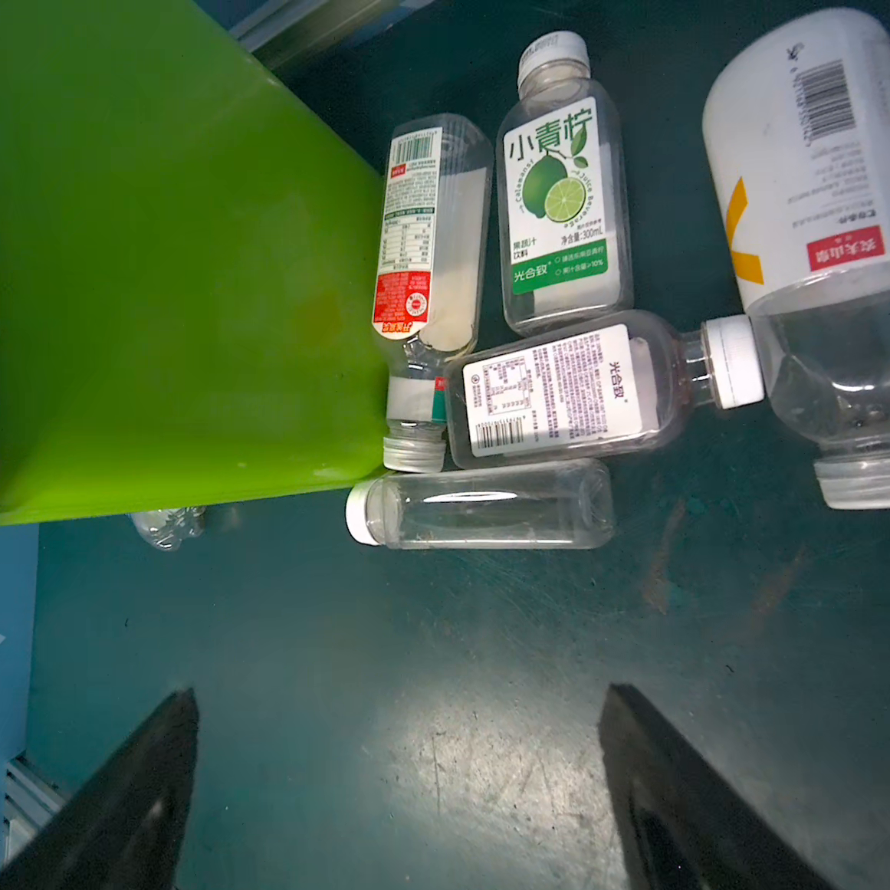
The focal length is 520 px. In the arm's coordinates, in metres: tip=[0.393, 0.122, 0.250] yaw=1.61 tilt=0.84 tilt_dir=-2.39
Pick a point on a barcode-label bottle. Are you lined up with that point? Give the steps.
Barcode-label bottle: at (562, 393)
Spot straight below the gripper: (633, 567)
Error right in the image ≈ -0.022 m
Error up in the image ≈ 0.087 m
Image right, in the arm's axes = (cos(yaw), sin(yaw)) = (cos(1.61), sin(1.61)) = (-0.039, 0.999)
Image up, in the arm's axes = (-sin(yaw), cos(yaw)) = (-0.999, -0.039)
Move = error right × image right + error up × image up = -0.022 × (-0.039, 0.999) + 0.087 × (-0.999, -0.039) = (-0.086, -0.025) m
Goal = tip + move = (0.393, 0.122) + (-0.086, -0.025) = (0.307, 0.097) m
Distance to move = √((-0.086)² + (-0.025)²) = 0.090 m
Lined up (within 0.02 m)? 0.090 ≥ 0.02, so no
